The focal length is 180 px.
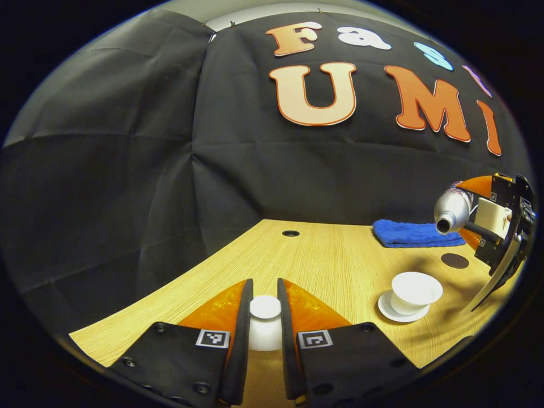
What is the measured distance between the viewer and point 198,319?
0.245ft

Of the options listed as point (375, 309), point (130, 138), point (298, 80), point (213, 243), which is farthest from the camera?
point (213, 243)

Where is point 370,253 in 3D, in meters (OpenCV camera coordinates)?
(0.266, 0.147, 0.419)

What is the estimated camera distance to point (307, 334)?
0.204 ft

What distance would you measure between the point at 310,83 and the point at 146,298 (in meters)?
0.820

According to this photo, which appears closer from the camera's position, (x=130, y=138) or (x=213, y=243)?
(x=130, y=138)

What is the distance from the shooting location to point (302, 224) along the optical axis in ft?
2.242

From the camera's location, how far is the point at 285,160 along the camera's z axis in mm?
633

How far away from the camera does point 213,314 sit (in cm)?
8.2

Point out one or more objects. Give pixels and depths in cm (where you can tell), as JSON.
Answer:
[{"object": "wooden table", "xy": [318, 266], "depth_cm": 37.3}, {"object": "teacup lid", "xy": [265, 323], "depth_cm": 8.5}, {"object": "dark round coaster", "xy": [454, 260]}, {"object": "blue cloth", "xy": [411, 233], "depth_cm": 44.3}, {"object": "uncovered teacup", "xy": [414, 292]}]

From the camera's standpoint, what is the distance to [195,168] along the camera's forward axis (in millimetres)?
661

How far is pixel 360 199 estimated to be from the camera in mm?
598

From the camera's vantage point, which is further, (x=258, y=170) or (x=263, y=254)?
(x=258, y=170)

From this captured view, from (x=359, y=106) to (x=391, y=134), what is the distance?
154 millimetres

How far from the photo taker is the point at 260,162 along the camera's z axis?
0.658m

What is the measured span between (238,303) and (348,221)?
624 mm

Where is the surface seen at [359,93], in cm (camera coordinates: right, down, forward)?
(31.2, -44.0, 46.5)

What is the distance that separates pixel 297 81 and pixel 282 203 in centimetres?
54.5
